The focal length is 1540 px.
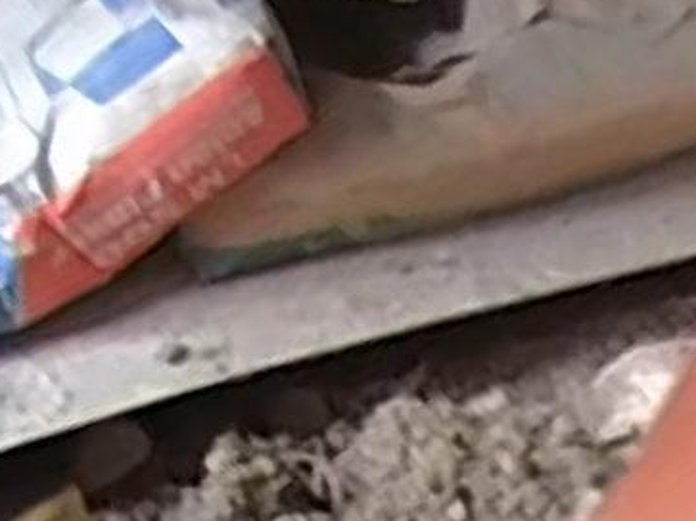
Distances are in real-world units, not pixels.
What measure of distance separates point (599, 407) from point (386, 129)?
27.8cm

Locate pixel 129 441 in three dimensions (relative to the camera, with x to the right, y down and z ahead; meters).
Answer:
(-0.168, 0.139, 1.177)

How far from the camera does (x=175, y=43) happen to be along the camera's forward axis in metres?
1.190

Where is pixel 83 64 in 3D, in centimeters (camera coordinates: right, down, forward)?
(-20.6, -15.3, 118.6)

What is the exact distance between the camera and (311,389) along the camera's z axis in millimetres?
1223

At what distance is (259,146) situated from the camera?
1.204 metres

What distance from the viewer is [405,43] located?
142.2 cm

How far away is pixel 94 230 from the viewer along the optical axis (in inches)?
46.22

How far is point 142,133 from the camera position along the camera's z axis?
1.163 m

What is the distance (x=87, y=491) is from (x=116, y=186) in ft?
0.772

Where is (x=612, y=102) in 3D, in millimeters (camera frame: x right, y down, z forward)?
(222, -133, 1307)

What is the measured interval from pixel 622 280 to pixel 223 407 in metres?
0.359

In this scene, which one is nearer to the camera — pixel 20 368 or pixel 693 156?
pixel 20 368

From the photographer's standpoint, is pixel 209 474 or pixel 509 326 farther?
pixel 509 326

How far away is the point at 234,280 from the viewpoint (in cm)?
125.6

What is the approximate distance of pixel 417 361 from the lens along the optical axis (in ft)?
4.115

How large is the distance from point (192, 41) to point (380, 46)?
0.276 meters

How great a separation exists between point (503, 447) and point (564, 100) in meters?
0.309

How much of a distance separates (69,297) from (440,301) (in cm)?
29.6

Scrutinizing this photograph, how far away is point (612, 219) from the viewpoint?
4.358 feet

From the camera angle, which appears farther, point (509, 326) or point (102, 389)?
point (509, 326)
